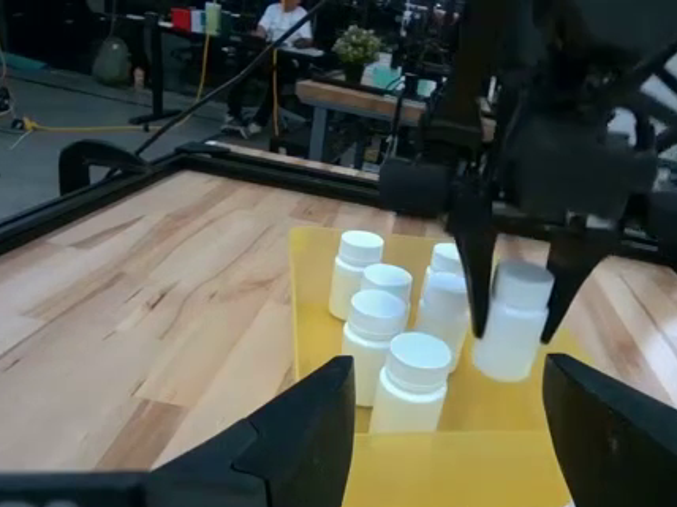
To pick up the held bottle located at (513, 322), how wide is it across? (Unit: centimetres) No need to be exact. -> roughly 3cm
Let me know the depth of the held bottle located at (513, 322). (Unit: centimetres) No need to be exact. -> roughly 31cm
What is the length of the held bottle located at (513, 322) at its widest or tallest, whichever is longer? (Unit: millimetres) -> roughly 76mm
